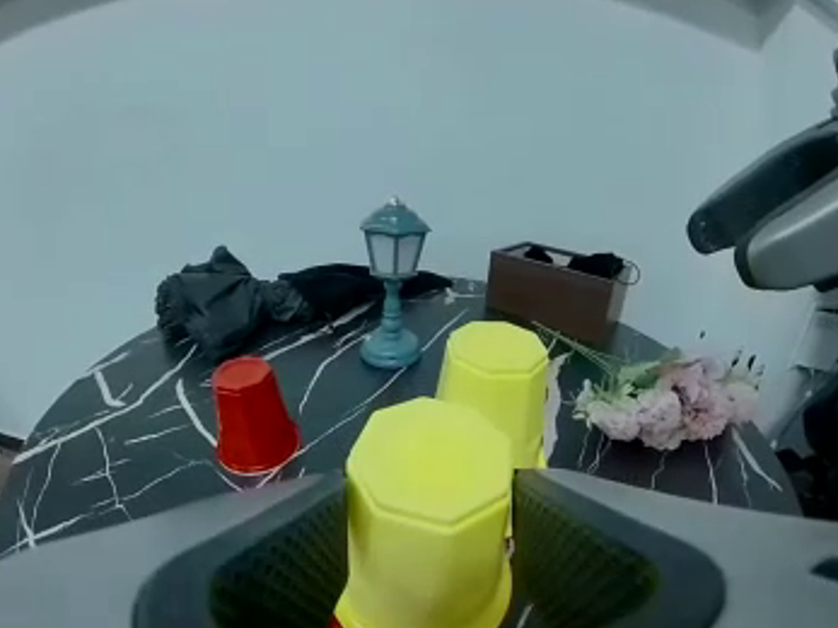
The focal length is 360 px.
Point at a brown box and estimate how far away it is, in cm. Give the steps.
Pixel: (575, 303)
Edges: (492, 267), (619, 312)
Size in pixels = sqrt((619 - 492)^2 + (312 - 267)^2) = 135 px
True size: about 20.4 cm
Depth = focal length * true size / size in pixels = 360 * 20.4 / 135 = 54.4 cm
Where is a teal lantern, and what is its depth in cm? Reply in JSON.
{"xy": [394, 233], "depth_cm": 36.3}
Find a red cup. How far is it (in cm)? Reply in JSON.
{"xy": [259, 440], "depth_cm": 26.3}
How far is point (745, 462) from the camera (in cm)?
27.0
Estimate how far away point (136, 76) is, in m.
0.557
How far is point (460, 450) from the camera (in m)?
0.111
